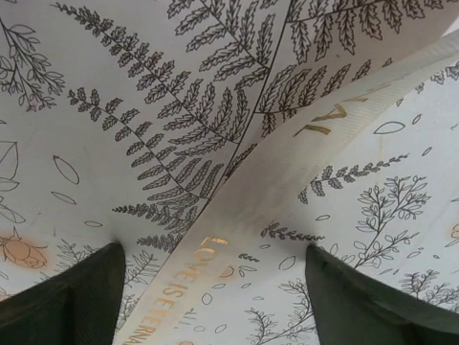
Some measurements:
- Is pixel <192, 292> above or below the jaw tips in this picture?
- Pixel <192, 292> appears below the jaw tips in the picture.
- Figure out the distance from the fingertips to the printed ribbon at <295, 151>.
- It measures 5.6 centimeters.
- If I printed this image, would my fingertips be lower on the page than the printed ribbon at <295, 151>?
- Yes.
